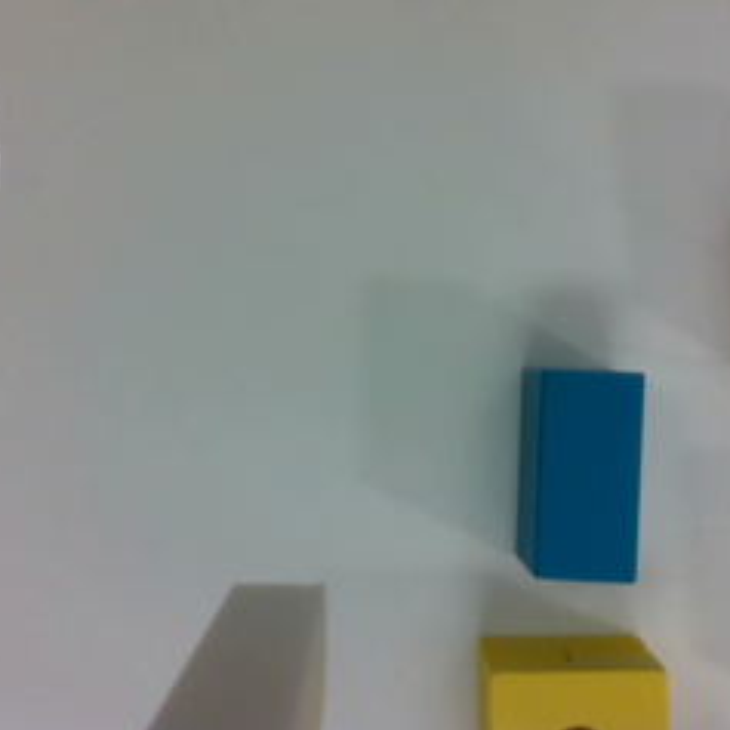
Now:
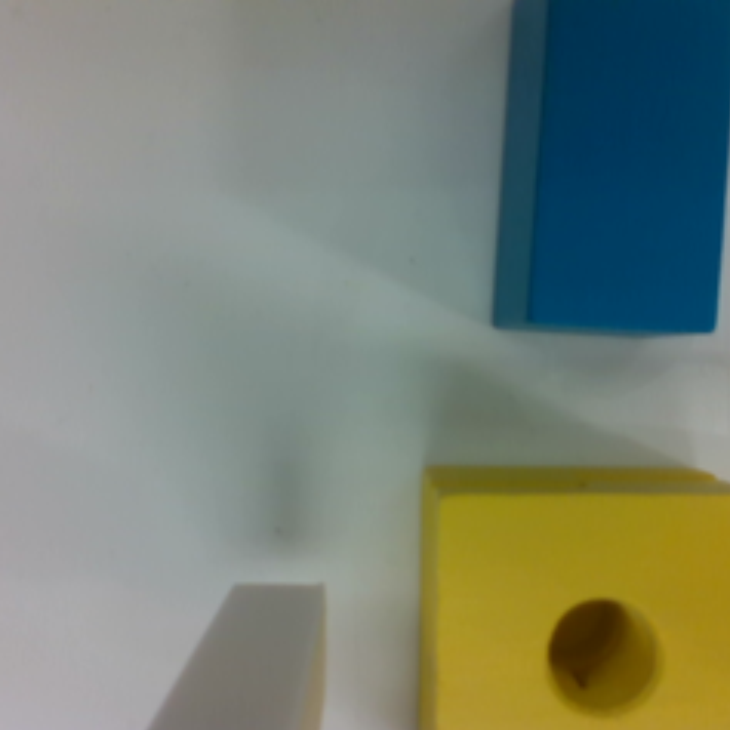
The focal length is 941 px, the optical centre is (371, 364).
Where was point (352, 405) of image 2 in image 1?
[435, 603]
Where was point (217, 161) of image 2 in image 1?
[354, 465]
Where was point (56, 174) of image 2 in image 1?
[263, 476]
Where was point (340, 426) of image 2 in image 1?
[428, 615]
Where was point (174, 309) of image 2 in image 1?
[331, 550]
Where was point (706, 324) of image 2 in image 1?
[632, 578]
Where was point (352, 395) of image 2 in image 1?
[434, 597]
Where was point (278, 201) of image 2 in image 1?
[389, 487]
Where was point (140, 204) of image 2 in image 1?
[310, 491]
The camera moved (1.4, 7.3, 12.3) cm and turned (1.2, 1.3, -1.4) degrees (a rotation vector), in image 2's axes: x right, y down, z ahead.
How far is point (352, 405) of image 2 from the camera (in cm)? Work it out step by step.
In image 1: (435, 603)
Lens distortion: small
Without the rotation = (435, 603) rotated by (-1.2, -1.3, 1.4) degrees = (408, 625)
Shift in y = 625 - 405 = 220 px
Pixels from centre = 625 - 364 = 261 px
Depth = (focal length × move down - pixels from centre × move ahead) / shift = (941 × 7.3 - 261 × 12.3) / 220 = (6869.3 - 3210.3) / 220 = 3659 / 220 = 16.6 cm
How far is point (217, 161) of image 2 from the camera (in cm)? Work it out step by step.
In image 1: (354, 465)
Lens distortion: small
Without the rotation = (354, 465) rotated by (-1.2, -1.3, 1.4) degrees = (330, 484)
Shift in y = 484 - 161 = 323 px
Pixels from centre = 484 - 364 = 120 px
Depth = (focal length × move down - pixels from centre × move ahead) / shift = (941 × 7.3 - 120 × 12.3) / 323 = (6869.3 - 1476) / 323 = 5393.3 / 323 = 16.7 cm
